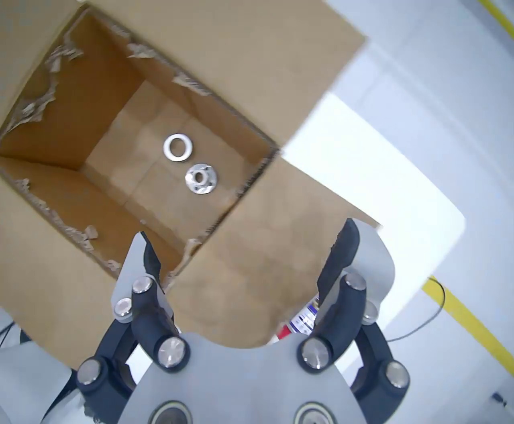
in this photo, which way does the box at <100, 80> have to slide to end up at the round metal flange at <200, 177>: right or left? right
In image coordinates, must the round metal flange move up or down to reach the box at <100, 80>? up
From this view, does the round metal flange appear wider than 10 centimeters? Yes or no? no
